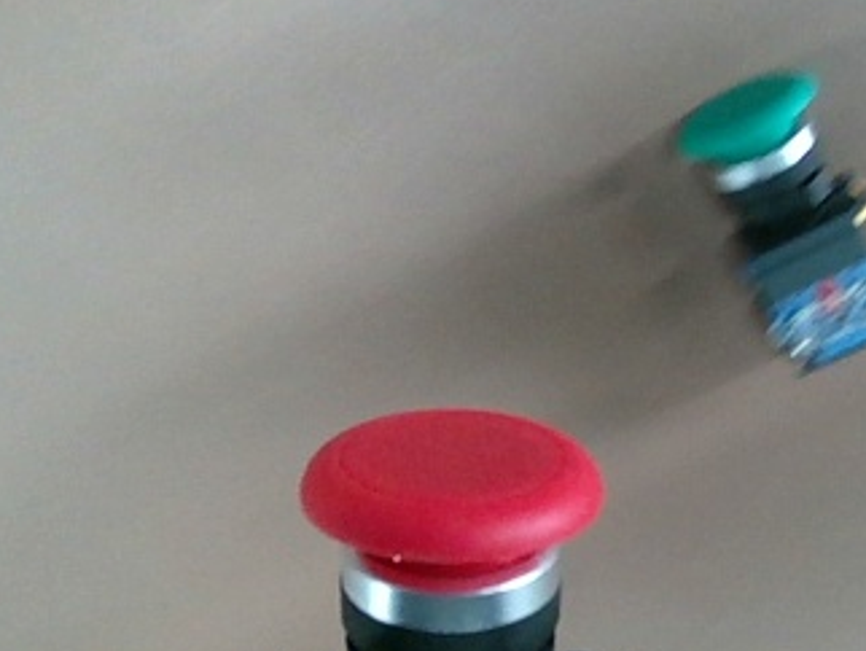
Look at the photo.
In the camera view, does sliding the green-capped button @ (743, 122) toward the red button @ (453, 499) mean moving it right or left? left
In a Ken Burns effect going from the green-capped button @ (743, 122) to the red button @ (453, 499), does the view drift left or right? left
